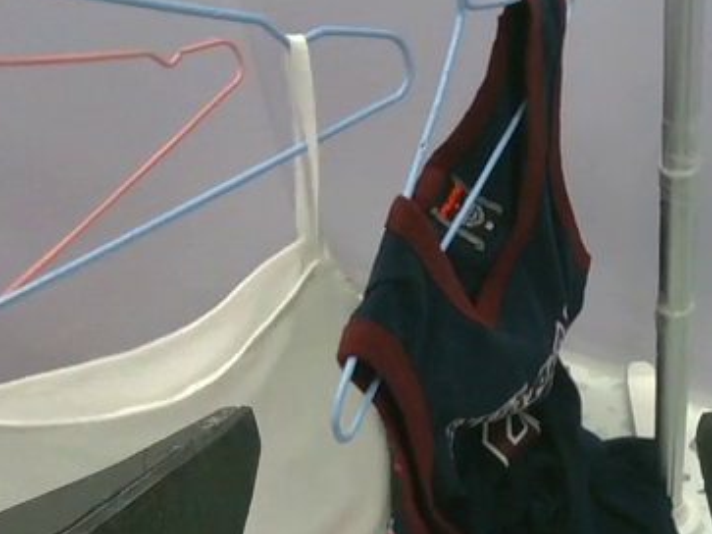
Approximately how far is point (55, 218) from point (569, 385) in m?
0.509

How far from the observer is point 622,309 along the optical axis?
768 millimetres

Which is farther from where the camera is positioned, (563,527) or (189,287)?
(189,287)

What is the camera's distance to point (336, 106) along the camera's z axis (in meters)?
0.883

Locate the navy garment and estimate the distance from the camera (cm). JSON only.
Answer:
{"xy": [485, 344], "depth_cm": 45.8}

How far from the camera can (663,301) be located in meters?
0.479

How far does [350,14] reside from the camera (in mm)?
798

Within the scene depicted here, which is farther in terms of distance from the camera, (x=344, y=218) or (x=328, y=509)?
(x=344, y=218)

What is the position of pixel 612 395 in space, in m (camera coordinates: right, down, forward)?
(0.264, 0.132, 0.761)

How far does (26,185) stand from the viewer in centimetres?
75.8

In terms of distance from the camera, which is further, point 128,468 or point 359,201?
point 359,201

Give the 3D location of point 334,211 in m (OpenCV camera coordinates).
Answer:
(-0.024, -0.068, 0.993)

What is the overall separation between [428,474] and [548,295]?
168 millimetres

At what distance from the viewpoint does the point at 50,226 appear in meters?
0.787

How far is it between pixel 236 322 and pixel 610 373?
1.694ft

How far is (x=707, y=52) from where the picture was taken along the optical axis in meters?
0.577

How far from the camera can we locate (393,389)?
0.380 meters

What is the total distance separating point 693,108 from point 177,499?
372mm
